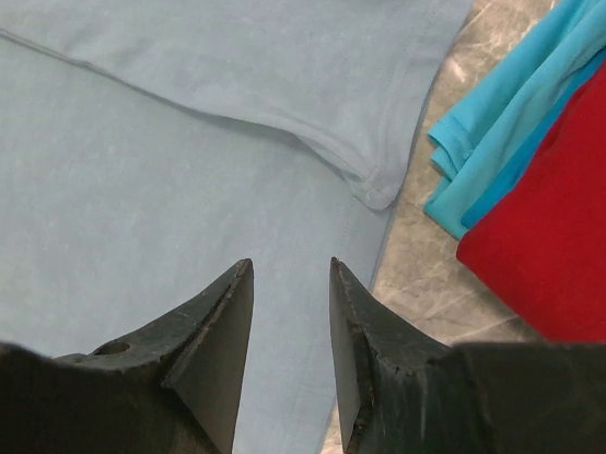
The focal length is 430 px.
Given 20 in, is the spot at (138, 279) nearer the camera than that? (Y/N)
Y

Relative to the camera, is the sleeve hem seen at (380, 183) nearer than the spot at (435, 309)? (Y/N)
Y

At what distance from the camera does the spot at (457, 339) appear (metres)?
0.272 m

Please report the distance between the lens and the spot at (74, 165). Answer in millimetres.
238 mm

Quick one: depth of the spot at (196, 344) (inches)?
3.2 in

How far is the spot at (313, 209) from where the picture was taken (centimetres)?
25.3 cm

